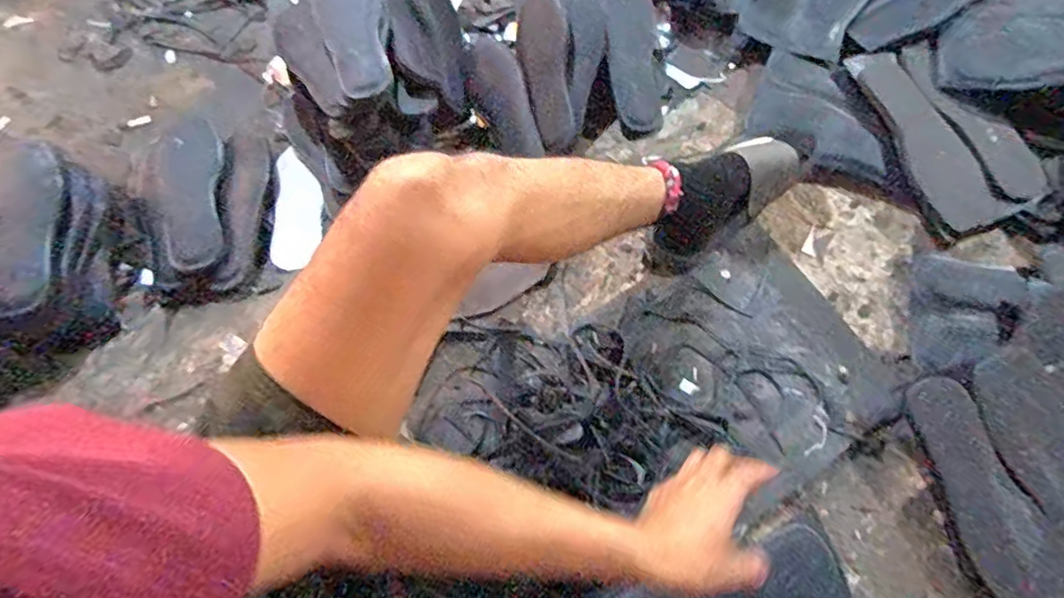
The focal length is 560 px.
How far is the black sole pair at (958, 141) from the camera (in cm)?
79.9
